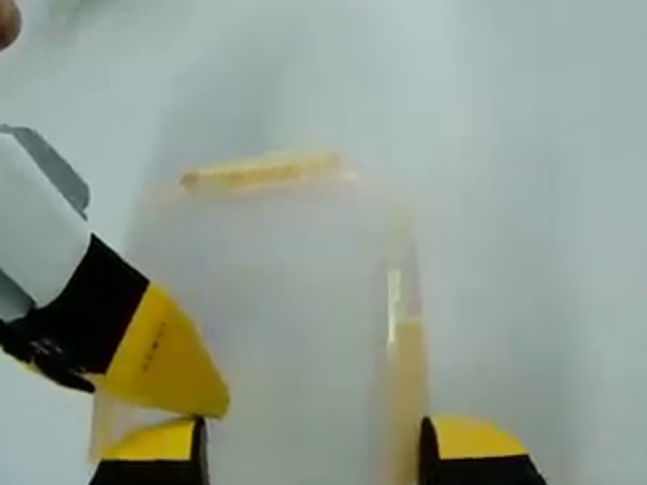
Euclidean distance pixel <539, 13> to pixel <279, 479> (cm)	31.9
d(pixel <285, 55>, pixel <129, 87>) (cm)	14.6
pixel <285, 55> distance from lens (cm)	27.6
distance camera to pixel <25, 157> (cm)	5.9
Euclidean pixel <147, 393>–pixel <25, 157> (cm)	5.2
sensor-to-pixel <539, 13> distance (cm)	23.2
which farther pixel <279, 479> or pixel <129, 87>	pixel <129, 87>
